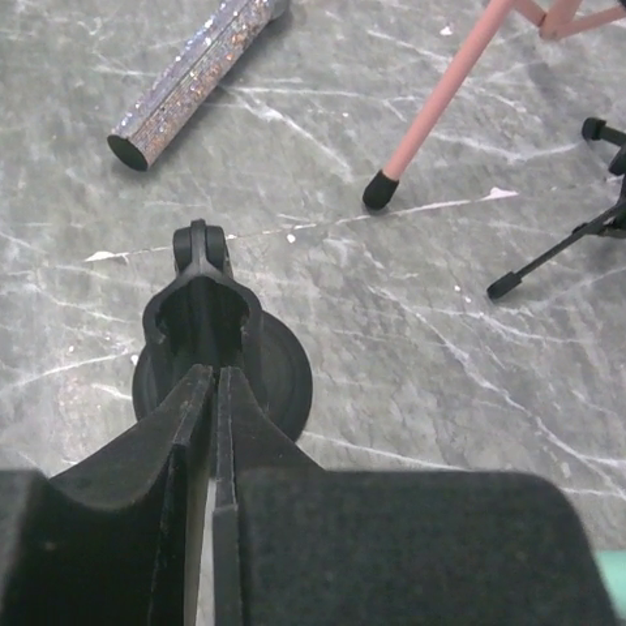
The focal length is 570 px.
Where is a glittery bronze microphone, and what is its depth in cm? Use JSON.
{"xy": [149, 127], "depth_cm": 42.3}
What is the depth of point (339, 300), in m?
0.39
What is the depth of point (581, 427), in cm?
35.0
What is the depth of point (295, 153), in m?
0.45
